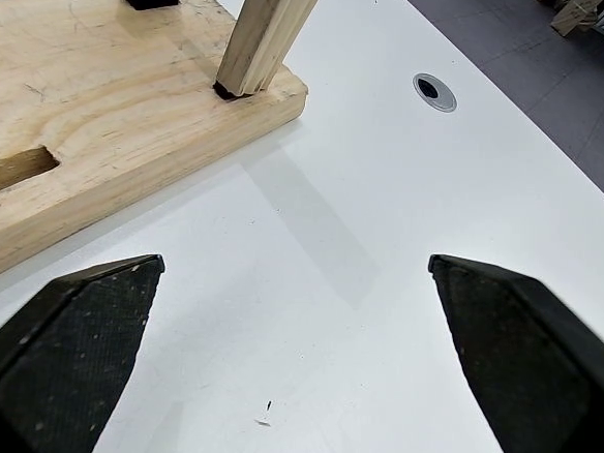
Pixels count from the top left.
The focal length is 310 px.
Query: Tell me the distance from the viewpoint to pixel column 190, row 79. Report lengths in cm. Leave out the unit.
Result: 21.4
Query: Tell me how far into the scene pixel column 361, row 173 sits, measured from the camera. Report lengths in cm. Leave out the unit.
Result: 26.6
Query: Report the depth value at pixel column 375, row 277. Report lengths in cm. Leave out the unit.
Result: 22.0
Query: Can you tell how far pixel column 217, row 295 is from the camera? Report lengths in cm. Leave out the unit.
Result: 17.8
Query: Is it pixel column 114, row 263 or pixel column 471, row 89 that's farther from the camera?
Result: pixel column 471, row 89
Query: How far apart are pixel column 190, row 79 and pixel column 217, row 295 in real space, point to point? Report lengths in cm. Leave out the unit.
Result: 14.4
